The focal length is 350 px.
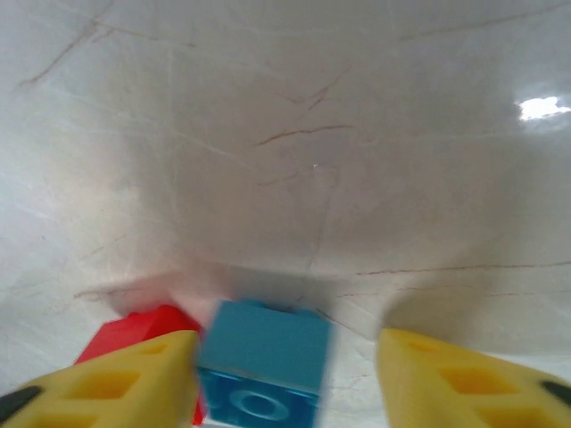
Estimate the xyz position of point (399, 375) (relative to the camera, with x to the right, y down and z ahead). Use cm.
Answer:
(2.6, 3.5, 7.6)

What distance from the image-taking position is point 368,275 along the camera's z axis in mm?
84

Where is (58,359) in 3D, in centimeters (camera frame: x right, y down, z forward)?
(-10.5, 6.8, 16.3)

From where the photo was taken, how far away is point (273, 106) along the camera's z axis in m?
0.063

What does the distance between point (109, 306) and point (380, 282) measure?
93 mm

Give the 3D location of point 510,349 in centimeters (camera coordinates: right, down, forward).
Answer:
(5.8, 3.4, 8.8)

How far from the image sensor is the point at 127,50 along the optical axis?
0.207ft

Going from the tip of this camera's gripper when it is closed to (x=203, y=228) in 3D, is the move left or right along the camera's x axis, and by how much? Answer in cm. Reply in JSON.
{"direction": "left", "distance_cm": 2.1}

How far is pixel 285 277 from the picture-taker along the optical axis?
0.297ft

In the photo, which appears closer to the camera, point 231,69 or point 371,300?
point 231,69

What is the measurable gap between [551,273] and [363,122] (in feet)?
0.166

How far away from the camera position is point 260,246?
86 millimetres

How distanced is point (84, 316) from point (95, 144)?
81mm

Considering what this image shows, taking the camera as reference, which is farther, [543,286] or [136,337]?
[136,337]

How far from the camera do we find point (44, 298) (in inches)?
5.08

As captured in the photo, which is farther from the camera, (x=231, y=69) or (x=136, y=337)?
(x=136, y=337)

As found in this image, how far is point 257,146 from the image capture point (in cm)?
6.9

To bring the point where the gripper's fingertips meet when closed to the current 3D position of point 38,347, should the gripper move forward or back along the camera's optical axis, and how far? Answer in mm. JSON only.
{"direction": "forward", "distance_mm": 66}

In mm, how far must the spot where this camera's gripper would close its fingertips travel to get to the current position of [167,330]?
37

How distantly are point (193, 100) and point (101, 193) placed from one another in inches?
1.55

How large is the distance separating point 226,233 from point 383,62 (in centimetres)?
5.1

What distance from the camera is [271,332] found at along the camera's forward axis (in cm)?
8.5

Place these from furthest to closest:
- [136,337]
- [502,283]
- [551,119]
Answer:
[136,337]
[502,283]
[551,119]

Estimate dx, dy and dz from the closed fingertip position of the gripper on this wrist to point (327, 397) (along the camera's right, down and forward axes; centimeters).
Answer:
(1.5, 3.0, 3.1)

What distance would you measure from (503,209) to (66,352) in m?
0.177

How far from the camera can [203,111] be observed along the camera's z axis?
6.7 centimetres

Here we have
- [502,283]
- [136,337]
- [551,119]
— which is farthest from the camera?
[136,337]
